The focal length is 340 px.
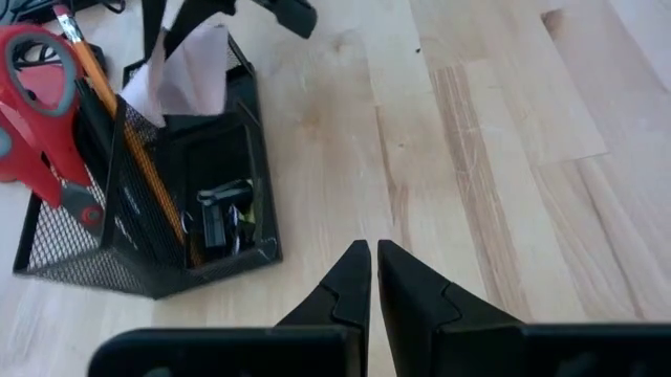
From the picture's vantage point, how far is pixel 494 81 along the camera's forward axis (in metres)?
0.25

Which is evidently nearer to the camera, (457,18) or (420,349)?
(420,349)

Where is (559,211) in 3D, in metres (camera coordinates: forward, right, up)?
(0.203, 0.133, -0.011)

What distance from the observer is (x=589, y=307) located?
0.18 meters

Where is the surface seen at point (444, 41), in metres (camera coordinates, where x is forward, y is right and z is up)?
(0.283, 0.088, 0.127)

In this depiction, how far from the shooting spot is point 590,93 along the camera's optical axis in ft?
0.75

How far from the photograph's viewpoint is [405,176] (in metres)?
0.24

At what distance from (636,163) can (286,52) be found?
0.29 meters

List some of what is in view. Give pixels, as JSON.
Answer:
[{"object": "orange pencil", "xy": [98, 78]}]

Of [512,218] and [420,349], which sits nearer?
[420,349]

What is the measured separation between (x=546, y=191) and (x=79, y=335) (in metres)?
0.35

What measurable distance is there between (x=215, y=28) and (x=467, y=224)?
9.06 inches

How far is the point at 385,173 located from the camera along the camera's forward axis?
0.25 metres

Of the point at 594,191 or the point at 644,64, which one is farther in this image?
the point at 644,64

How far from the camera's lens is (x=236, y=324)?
0.753 feet

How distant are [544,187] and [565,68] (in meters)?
0.10

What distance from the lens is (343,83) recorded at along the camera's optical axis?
0.29 metres

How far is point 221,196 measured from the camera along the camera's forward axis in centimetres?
25.2
